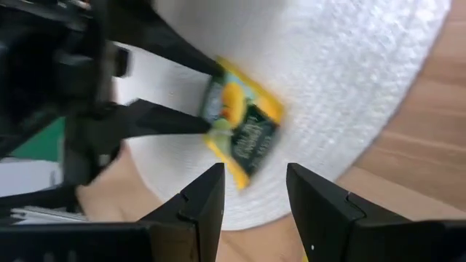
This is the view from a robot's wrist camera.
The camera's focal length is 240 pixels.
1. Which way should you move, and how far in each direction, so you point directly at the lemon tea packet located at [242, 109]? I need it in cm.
The move is 0.8 centimeters left and 1.4 centimeters up.
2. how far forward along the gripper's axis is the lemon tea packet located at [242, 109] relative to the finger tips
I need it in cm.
That'd be 5.8 centimeters.
